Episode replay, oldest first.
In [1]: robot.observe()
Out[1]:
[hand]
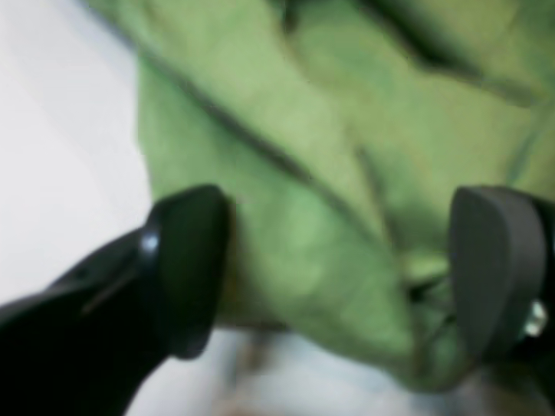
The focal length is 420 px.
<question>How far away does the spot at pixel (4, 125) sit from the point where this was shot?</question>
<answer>about 13.3 centimeters</answer>
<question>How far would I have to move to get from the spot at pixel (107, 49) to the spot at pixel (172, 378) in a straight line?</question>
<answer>about 10.6 centimeters</answer>
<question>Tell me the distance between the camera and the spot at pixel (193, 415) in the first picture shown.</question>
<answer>about 13.2 centimeters</answer>
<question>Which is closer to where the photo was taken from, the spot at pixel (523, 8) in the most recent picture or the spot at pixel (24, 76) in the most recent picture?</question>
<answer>the spot at pixel (24, 76) in the most recent picture</answer>
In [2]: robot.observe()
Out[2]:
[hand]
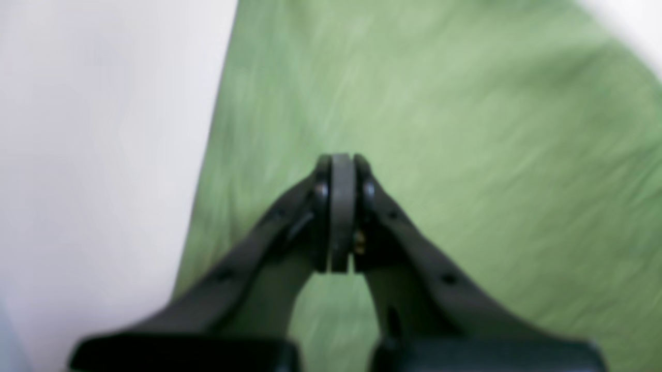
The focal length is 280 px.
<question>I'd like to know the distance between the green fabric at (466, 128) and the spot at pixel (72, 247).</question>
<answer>about 25.6 centimeters</answer>
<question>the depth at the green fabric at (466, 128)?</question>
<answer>about 19.8 centimeters</answer>
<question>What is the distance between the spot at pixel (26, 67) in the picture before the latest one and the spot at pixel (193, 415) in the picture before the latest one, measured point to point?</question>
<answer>about 11.6 centimeters</answer>
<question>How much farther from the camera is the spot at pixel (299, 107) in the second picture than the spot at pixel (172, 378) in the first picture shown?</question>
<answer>4.4 centimeters</answer>
